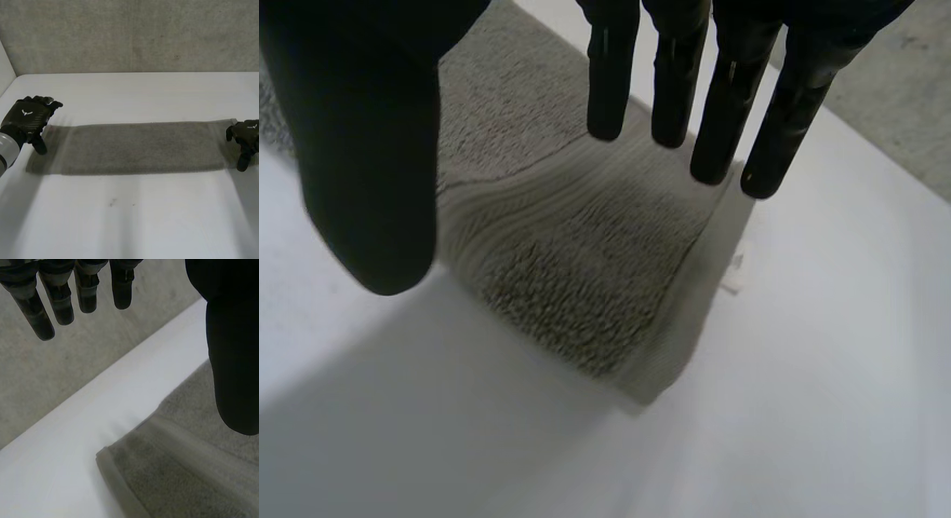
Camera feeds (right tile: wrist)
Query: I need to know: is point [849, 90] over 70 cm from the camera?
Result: no
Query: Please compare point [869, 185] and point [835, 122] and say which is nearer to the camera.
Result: point [869, 185]
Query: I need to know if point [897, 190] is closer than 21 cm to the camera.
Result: no
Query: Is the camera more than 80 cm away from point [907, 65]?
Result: no
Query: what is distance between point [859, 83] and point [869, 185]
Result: 17.5 cm
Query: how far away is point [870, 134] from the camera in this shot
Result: 55.9 cm
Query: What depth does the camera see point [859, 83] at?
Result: 53.7 cm
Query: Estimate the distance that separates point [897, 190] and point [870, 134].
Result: 11.7 cm
